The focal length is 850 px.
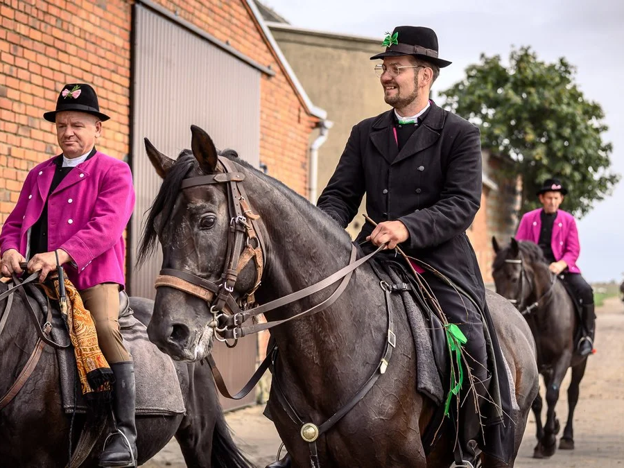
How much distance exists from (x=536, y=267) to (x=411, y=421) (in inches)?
254

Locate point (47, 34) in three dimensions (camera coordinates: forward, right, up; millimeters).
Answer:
(7502, -2335, 1763)

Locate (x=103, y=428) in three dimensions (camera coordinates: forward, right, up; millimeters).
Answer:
(4812, -1181, -1104)

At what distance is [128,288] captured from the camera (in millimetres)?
8843

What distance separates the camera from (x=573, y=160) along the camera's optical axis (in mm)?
28412

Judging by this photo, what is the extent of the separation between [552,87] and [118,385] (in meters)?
26.0

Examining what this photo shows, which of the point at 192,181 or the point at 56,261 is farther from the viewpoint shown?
the point at 56,261

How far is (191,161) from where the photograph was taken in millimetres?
3269

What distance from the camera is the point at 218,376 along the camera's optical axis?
13.0ft

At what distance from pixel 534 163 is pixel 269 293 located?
25067 millimetres

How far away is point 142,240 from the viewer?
3360mm

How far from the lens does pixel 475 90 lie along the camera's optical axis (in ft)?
97.6

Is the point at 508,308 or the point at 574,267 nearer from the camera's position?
the point at 508,308

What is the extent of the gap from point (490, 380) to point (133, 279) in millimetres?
5570

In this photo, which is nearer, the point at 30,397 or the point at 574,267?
the point at 30,397

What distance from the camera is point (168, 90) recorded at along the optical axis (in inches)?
371

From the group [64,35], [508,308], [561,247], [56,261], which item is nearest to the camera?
[56,261]

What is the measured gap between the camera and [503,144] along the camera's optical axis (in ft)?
93.5

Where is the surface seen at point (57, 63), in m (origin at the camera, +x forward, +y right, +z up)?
(7.64, -2.29, 1.53)

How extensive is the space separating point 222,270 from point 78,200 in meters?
2.04

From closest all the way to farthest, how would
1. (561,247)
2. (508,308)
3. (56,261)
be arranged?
1. (56,261)
2. (508,308)
3. (561,247)

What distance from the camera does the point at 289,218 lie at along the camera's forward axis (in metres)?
3.46

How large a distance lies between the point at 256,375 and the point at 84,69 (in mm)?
5083
